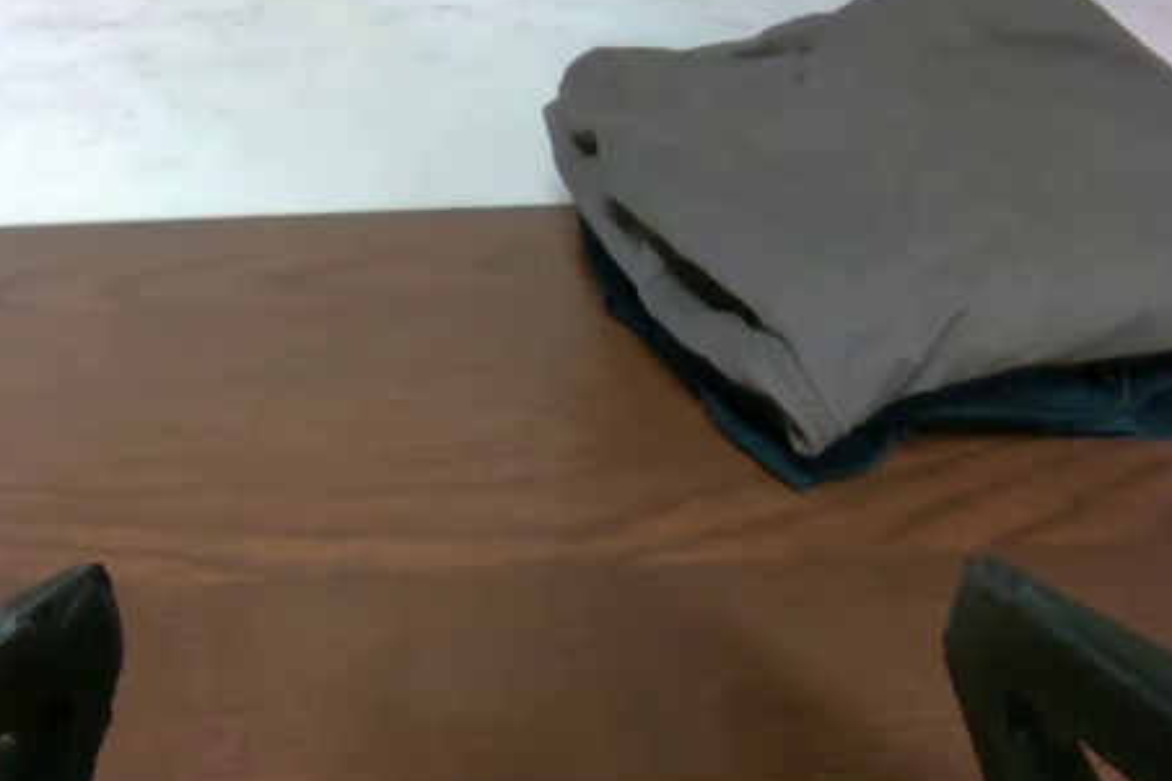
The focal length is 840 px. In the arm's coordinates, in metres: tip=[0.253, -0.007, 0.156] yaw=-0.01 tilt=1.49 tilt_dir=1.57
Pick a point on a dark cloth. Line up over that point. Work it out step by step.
Dark cloth: at (1165, 395)
Spot straight below the gripper: below the image
Gap right in the image ≈ 0.278 m
Gap up in the image ≈ 0.250 m
Image right, in the arm's axes = (cos(yaw), sin(yaw)) = (cos(-0.01), sin(-0.01)) = (1.000, -0.010)
Image up, in the arm's axes = (-sin(yaw), cos(yaw)) = (0.010, 1.000)
Move = gap right × image right + gap up × image up = 0.278 × (1.000, -0.010) + 0.250 × (0.010, 1.000) = (0.281, 0.247) m
New position = tip + move = (0.253, -0.007) + (0.281, 0.247) = (0.534, 0.240) m
Length of the move = √(0.281² + 0.247²) = 0.374 m
Already lined up (within 0.02 m)? 0.374 ≥ 0.02, so no
